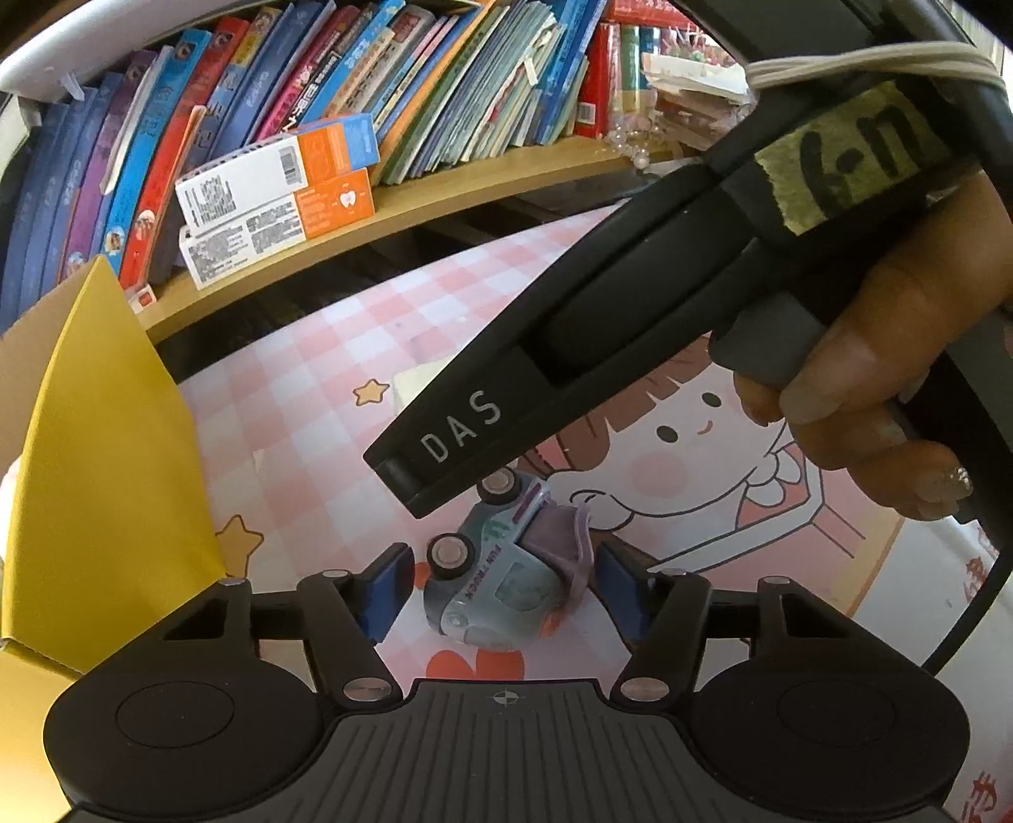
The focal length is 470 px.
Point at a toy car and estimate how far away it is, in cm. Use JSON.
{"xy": [508, 575], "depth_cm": 12.7}
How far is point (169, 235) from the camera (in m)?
0.263
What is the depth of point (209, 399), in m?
0.252
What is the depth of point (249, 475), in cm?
21.2
